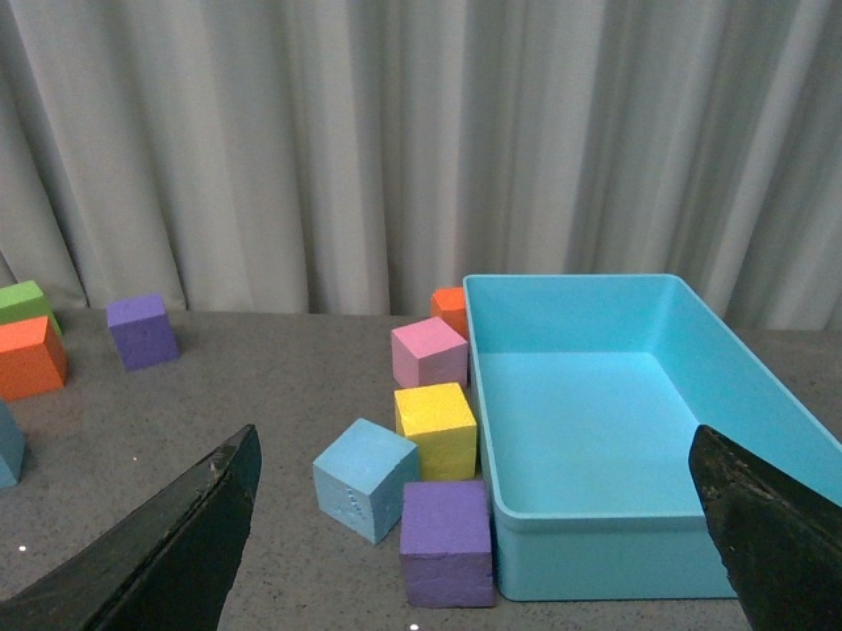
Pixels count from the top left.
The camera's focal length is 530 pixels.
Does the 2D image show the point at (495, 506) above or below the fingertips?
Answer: below
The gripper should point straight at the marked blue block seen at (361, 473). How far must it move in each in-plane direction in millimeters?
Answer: left by 54 and down by 227
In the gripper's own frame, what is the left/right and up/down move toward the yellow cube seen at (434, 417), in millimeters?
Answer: right by 2 and down by 220
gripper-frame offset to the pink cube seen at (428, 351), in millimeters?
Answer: left by 3, down by 218 and forward by 363
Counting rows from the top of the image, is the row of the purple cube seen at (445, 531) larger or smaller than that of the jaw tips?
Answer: larger
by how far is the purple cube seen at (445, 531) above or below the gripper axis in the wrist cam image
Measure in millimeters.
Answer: down by 223
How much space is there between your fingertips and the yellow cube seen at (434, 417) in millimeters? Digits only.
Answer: 345
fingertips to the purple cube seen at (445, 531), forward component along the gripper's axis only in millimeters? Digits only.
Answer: 154
